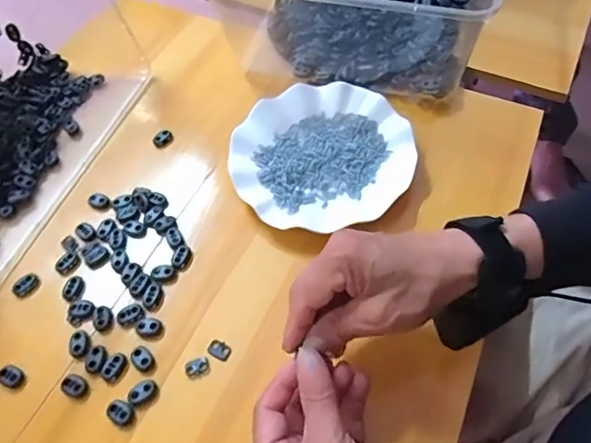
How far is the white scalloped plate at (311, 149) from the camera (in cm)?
51.9
